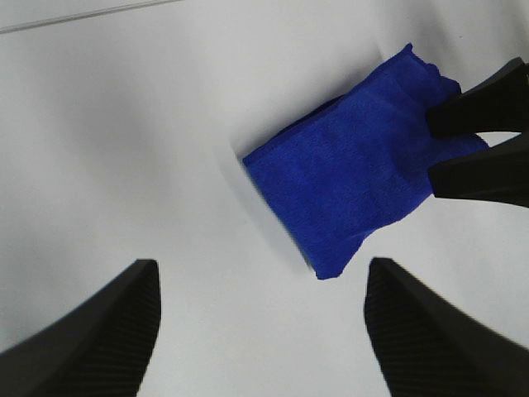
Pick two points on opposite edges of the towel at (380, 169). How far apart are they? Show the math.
True size ≈ 10.2 cm
Endpoints: (333, 100), (410, 213)
Size in pixels = √((410 - 333)² + (213 - 100)²) = 137 px
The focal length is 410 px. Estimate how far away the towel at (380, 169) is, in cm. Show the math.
Depth = focal length × true size / size in pixels = 410 × 10.2 / 137 = 30.5 cm
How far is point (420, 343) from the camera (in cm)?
8.7
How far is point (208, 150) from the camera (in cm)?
29.0
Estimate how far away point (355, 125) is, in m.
0.30
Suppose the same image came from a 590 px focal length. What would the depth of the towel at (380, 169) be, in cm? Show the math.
Depth = focal length × true size / size in pixels = 590 × 10.2 / 137 = 43.9 cm
